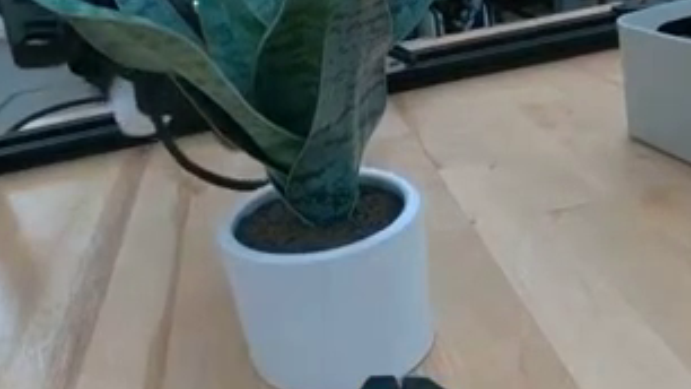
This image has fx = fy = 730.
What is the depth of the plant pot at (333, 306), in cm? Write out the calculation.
Physical size ≈ 8.9 cm
Opposite edges: (237, 305), (428, 269)
Size in the image = √((428 − 237)² + (305 − 269)²) = 194 px
Distance from the camera = focal length × physical size / size in the image = 730 × 8.9 / 194 = 33.5 cm
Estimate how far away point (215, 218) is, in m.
0.55
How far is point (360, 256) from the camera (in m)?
0.30
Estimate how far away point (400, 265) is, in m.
0.32
